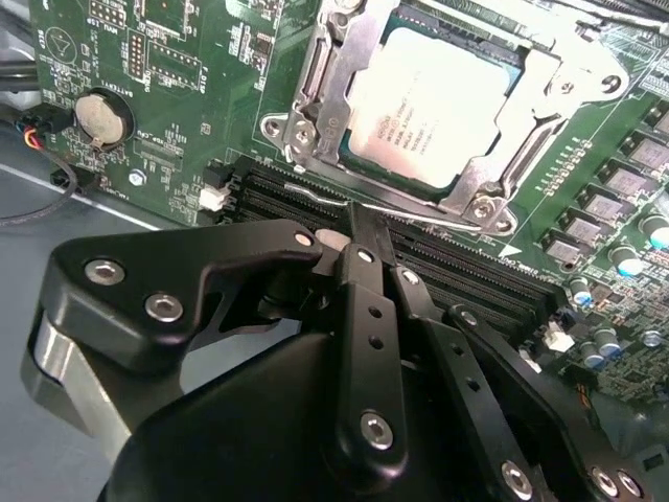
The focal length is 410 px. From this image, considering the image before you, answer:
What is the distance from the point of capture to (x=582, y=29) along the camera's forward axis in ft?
0.382

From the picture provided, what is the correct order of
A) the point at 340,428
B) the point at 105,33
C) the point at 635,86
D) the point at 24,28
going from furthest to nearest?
the point at 24,28 → the point at 105,33 → the point at 635,86 → the point at 340,428

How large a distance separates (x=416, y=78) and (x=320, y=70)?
31mm

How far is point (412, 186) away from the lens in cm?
15.4

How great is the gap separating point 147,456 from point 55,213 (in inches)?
6.42

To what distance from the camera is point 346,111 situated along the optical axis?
5.47 inches

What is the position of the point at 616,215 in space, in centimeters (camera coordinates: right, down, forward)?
(10.2, -1.2, 14.7)

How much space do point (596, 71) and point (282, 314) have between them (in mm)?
116

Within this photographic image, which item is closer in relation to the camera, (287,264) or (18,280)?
(287,264)

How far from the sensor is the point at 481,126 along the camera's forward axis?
0.133 metres

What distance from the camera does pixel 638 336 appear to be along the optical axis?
0.177 meters

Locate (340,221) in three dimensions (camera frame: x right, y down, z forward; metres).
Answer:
(0.003, -0.010, 0.155)

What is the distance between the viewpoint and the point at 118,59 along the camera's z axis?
0.153 metres

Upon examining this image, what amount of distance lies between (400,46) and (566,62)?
0.048 metres

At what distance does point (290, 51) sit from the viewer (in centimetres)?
13.8

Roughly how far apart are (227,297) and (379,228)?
0.067 m

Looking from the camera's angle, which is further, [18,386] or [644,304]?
[644,304]

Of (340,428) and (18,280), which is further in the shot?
(18,280)

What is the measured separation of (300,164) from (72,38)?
0.096m

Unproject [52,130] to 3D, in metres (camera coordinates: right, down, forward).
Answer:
(-0.112, -0.047, 0.164)

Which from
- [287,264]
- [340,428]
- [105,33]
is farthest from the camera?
[105,33]

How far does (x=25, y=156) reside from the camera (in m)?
0.195

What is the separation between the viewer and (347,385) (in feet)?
0.225
